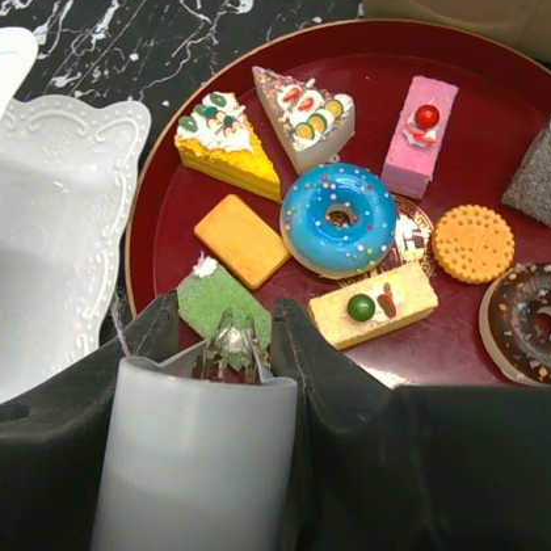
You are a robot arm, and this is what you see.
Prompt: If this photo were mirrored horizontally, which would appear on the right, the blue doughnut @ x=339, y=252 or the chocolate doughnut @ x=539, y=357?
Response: The blue doughnut

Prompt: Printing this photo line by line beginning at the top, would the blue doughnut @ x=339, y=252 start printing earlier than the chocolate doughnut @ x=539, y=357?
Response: Yes

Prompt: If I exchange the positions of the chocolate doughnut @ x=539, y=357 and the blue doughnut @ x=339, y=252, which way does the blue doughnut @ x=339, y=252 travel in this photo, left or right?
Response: Right

